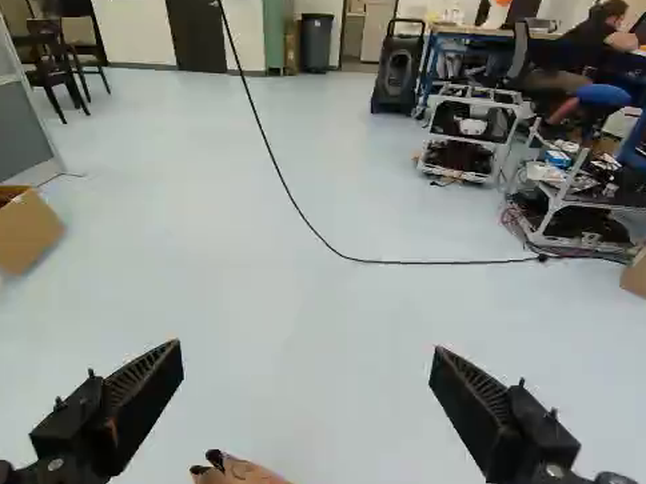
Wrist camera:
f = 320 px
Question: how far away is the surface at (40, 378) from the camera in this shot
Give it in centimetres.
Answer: 96.7 centimetres

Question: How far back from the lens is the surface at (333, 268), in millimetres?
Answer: 1579 millimetres

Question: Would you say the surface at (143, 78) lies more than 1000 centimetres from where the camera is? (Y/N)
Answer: N

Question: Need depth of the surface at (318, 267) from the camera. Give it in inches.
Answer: 62.2 inches

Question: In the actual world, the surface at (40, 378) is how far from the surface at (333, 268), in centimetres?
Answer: 121.3 centimetres

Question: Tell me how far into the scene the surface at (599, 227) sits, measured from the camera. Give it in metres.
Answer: 1.844 metres

